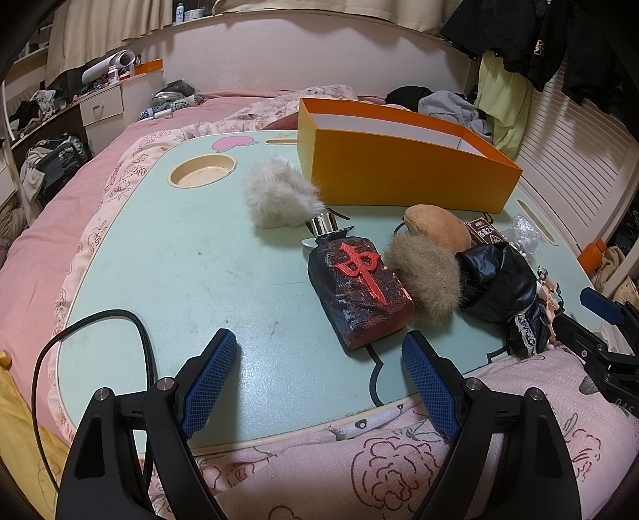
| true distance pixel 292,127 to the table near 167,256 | 11.6 inches |
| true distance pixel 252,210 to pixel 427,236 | 4.6 inches |
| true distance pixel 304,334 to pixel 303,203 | 3.3 inches |
